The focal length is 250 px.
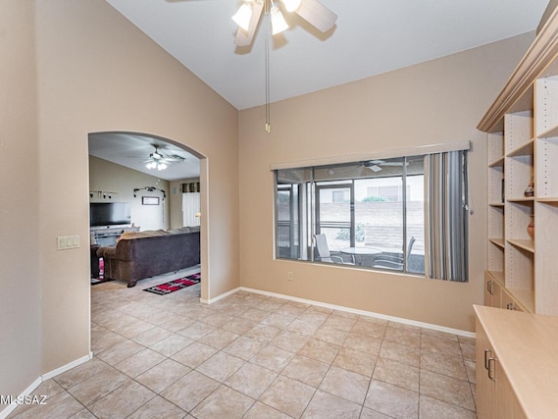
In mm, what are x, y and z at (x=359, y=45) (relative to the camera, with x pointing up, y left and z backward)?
(1824, -890, -2805)

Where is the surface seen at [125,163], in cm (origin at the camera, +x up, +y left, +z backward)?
(155, 515, -821)

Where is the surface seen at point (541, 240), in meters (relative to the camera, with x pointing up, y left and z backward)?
(-0.19, -1.61, -1.58)

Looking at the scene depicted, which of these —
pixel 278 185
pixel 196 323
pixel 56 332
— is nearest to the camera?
pixel 56 332

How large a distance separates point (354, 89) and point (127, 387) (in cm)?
400

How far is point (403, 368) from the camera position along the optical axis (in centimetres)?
225

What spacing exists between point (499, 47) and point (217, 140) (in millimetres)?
3520

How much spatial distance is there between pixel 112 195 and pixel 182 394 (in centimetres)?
809

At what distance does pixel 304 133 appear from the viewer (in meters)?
3.75

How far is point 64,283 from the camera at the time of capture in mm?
2176

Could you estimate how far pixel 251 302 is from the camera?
3.80 m

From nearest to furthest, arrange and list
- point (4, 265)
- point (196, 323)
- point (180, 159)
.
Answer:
point (4, 265) → point (196, 323) → point (180, 159)

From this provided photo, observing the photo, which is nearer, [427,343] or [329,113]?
[427,343]

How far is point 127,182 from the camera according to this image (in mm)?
8632

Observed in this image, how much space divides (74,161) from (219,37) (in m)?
2.06

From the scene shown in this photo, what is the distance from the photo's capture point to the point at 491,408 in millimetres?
1268

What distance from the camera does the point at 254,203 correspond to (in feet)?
13.9

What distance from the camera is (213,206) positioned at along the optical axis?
3.81 meters

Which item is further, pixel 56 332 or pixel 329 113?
pixel 329 113

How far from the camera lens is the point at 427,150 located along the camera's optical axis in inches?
113

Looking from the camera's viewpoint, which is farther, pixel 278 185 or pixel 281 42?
pixel 278 185

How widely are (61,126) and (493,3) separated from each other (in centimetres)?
393

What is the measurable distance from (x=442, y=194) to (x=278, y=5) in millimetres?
2473
